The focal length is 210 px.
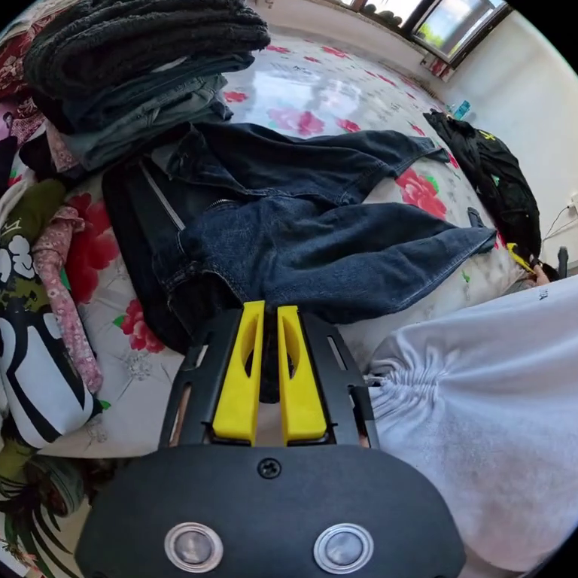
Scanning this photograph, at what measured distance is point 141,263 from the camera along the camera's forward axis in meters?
0.249

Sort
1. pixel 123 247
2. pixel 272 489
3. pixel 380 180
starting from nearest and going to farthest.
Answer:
pixel 272 489, pixel 123 247, pixel 380 180

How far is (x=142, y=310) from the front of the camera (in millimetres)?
240

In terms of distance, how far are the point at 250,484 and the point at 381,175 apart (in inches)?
20.32

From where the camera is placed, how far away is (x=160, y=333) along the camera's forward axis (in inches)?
9.19

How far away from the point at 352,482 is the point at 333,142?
1.682 ft

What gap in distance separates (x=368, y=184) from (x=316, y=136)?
0.517 ft

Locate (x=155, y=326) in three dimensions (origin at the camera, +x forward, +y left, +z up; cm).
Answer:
(23.4, 17.0, -4.5)

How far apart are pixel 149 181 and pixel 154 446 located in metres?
0.401

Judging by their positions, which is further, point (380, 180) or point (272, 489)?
point (380, 180)

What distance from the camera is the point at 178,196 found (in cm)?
28.9

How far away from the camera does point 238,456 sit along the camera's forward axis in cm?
4.5

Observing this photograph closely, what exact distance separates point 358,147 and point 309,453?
54.1 centimetres

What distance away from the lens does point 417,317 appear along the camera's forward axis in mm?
356

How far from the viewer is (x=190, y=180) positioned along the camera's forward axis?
29.6 cm

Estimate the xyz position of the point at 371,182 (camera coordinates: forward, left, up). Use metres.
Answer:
(0.399, -0.173, 0.223)

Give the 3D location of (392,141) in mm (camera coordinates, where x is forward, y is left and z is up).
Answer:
(478, -294, 417)

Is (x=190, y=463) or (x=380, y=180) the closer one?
(x=190, y=463)

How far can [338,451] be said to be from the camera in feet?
0.157

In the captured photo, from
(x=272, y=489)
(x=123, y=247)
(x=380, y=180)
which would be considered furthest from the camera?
(x=380, y=180)

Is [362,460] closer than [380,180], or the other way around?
[362,460]

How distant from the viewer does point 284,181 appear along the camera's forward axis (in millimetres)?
339

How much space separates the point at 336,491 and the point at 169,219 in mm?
340
